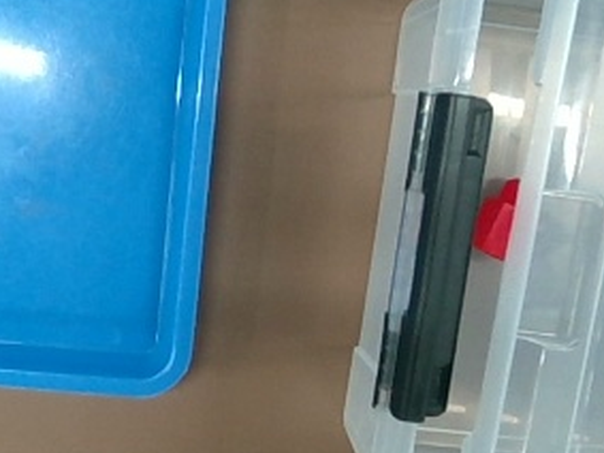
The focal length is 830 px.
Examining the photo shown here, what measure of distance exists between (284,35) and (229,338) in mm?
226

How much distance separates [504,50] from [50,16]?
0.329 metres

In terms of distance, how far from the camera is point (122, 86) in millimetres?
579

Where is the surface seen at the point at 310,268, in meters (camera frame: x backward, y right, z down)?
(-0.624, 0.004, 0.031)

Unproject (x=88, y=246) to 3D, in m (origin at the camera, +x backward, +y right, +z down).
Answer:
(-0.589, -0.156, 0.015)

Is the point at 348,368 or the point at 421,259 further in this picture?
the point at 348,368

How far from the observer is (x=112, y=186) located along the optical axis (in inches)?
23.09

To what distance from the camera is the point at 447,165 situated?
45.6cm

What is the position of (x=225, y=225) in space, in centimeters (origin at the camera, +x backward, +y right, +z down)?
(-60.7, -5.7, -0.1)

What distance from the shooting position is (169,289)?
0.591 metres

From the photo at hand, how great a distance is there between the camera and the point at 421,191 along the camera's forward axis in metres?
0.463

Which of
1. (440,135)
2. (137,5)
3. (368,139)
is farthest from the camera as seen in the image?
(368,139)

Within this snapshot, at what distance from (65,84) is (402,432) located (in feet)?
1.062

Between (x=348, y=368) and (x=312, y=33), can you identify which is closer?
(x=312, y=33)

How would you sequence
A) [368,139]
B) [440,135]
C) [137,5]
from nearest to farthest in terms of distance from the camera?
[440,135] → [137,5] → [368,139]

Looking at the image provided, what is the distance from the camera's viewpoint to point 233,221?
60.8 cm

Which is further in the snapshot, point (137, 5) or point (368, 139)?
point (368, 139)

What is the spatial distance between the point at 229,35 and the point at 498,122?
0.208 m

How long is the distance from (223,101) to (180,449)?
26.2 centimetres

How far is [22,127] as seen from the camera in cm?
56.8

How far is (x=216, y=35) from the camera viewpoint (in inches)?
22.03

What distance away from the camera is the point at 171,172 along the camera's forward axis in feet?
1.947

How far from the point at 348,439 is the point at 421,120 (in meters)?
0.287
